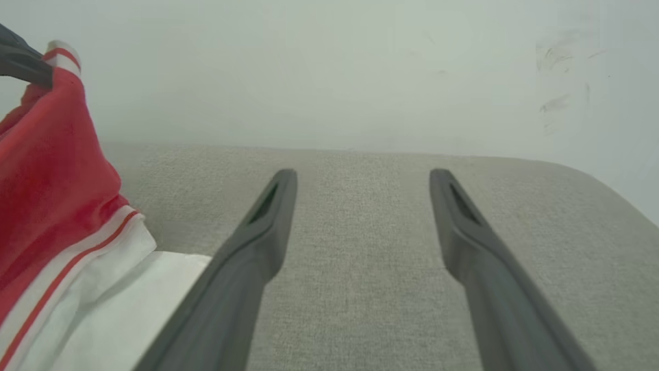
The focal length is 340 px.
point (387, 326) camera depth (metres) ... 0.212
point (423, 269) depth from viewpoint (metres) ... 0.248
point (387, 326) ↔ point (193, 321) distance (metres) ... 0.169
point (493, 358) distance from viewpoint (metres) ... 0.065
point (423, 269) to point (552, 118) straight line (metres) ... 0.476
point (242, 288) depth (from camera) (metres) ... 0.076
